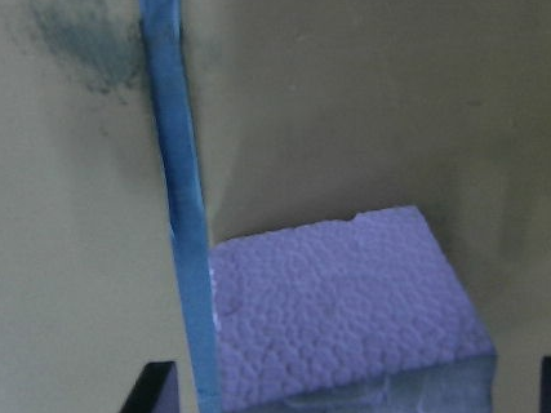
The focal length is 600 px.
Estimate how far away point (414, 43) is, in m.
0.149
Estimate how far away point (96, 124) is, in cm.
14.8
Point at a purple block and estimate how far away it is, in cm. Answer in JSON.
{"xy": [328, 305], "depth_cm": 13.9}
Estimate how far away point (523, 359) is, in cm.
20.5
